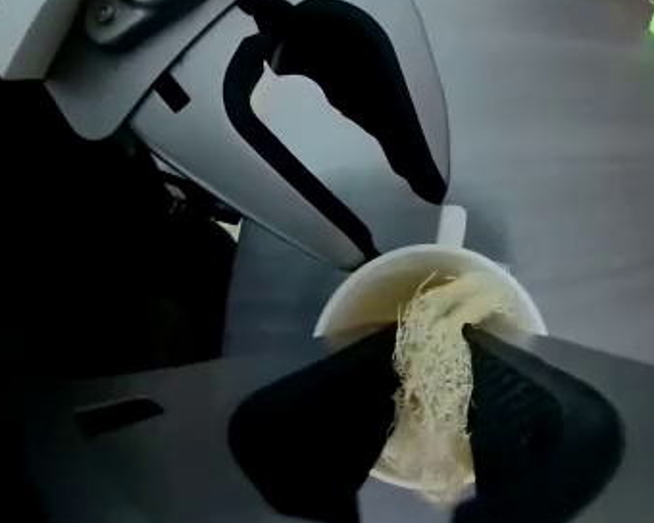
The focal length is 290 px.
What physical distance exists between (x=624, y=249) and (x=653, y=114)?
0.735 ft

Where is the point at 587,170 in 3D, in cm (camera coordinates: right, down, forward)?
(23.7, -7.4, 18.7)

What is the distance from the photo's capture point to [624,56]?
208 millimetres

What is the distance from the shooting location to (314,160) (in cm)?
26.4

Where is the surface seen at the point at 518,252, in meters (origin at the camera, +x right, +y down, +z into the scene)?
(0.142, 0.000, 0.190)

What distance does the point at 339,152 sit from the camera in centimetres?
26.0

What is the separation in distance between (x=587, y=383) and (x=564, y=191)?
226 mm

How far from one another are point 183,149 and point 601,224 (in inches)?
11.15

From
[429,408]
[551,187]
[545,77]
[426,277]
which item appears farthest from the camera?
[545,77]

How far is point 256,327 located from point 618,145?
38.2 cm

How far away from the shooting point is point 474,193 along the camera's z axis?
21.4cm

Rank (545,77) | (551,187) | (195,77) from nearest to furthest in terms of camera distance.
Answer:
(195,77) → (551,187) → (545,77)

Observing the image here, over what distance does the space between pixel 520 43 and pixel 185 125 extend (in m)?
0.433

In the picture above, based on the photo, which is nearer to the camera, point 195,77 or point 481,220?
point 195,77

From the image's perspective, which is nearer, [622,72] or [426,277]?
[426,277]

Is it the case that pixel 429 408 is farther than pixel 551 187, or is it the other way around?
pixel 551 187

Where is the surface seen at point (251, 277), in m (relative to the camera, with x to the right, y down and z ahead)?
(-0.059, 0.013, 0.240)

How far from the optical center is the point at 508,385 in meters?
0.069

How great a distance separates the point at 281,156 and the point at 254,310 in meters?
0.162

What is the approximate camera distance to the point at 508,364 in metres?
0.069

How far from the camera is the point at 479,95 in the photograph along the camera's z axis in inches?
9.66

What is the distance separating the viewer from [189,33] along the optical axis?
69mm

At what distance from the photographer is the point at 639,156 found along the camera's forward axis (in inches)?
6.72
